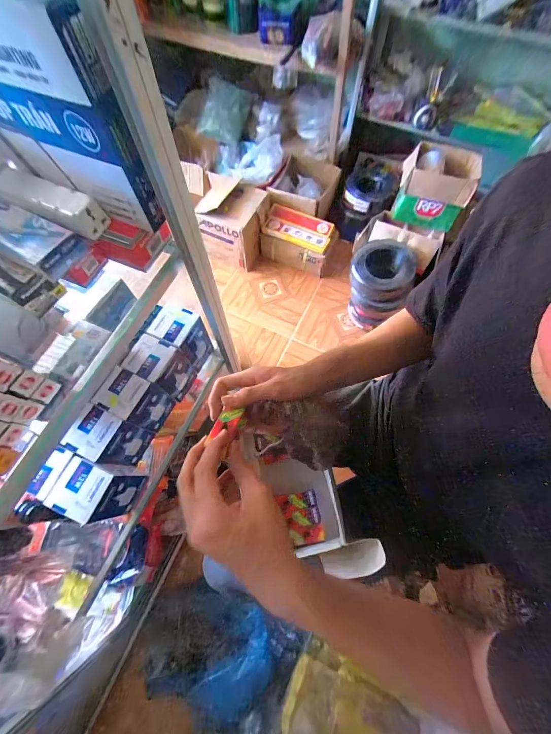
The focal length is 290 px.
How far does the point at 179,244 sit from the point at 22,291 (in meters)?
0.193

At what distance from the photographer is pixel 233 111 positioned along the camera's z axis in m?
1.410

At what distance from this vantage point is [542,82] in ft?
3.728

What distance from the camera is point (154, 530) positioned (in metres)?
0.848

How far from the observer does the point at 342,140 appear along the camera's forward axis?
1466 millimetres

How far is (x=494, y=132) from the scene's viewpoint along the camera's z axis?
1.180 metres

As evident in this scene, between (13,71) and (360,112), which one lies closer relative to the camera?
(13,71)

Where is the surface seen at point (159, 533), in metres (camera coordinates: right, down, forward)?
(-0.342, 0.488, 0.858)

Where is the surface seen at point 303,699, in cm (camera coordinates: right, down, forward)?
(6.3, 74.3, 65.1)

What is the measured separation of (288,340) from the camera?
4.301ft

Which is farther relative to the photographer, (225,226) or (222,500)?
(225,226)

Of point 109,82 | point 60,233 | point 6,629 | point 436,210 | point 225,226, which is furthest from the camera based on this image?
point 225,226

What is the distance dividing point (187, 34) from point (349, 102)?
767 millimetres

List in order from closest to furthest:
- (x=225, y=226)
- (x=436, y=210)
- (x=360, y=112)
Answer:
(x=436, y=210) → (x=225, y=226) → (x=360, y=112)

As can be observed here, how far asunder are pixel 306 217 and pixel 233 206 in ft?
1.085

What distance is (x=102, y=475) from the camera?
0.508 m

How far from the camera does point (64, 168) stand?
0.324 meters

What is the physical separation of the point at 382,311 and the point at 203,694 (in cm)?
128.3

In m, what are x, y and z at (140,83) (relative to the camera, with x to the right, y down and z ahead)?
(-0.109, -0.230, 0.237)

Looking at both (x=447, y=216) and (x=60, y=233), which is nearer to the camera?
(x=60, y=233)

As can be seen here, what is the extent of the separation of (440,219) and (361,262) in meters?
0.407

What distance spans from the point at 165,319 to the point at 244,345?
691 millimetres

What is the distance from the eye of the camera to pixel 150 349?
0.597 m
